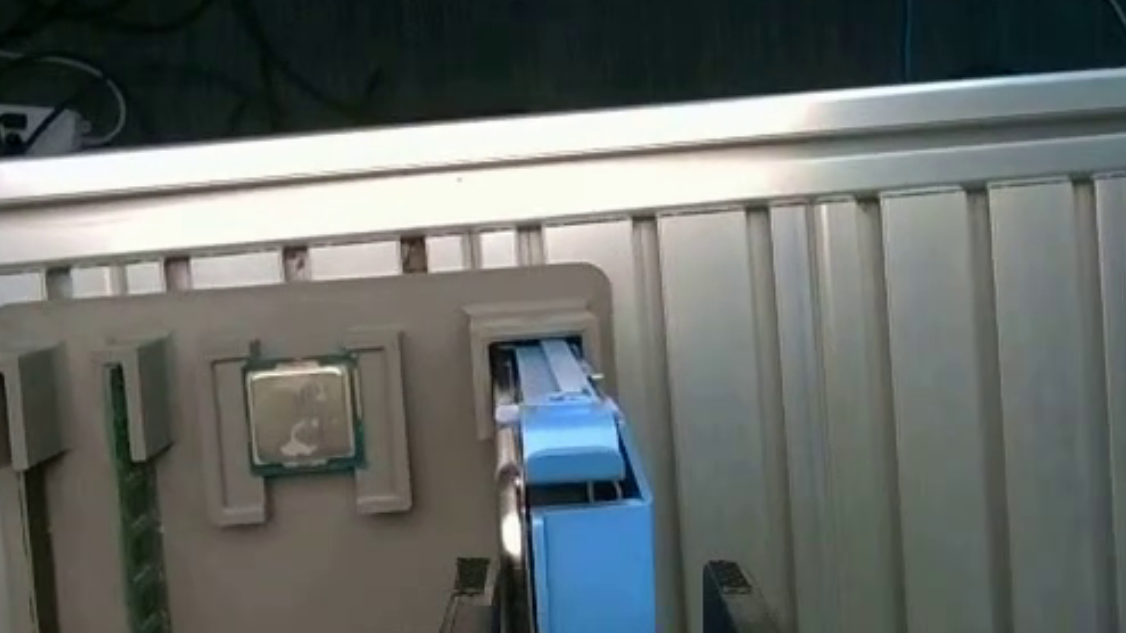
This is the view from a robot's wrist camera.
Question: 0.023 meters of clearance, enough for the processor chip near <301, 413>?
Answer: no

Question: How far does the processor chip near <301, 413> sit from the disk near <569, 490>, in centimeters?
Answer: approximately 15.8 centimeters

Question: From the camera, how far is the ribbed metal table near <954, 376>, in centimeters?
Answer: approximately 32.0 centimeters

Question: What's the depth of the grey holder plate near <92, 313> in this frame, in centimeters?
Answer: approximately 29.5 centimeters

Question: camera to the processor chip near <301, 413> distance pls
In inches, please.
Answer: approximately 11.3 inches

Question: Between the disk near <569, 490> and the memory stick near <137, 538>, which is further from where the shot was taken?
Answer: the memory stick

